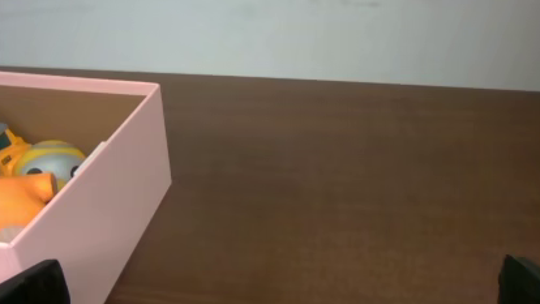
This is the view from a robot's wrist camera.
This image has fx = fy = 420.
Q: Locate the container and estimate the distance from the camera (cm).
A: (99, 214), 27 centimetres
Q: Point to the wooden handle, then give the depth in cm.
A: Not found.
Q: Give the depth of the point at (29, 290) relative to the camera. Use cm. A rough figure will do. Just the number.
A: 8
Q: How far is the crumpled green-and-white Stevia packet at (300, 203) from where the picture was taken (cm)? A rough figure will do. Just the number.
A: Crumpled green-and-white Stevia packet not visible.
